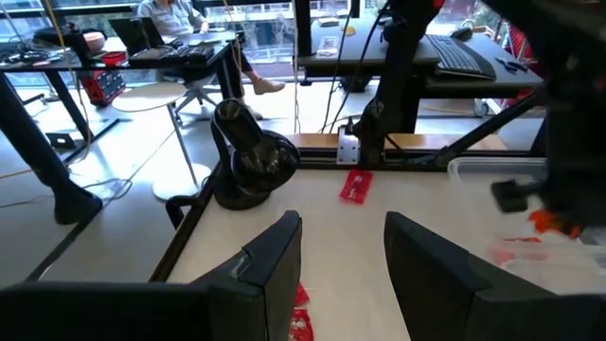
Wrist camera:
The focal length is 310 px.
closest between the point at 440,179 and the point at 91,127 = The point at 440,179.
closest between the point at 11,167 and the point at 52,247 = The point at 52,247.
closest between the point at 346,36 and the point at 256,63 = The point at 346,36.
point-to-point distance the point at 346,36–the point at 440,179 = 69 cm.
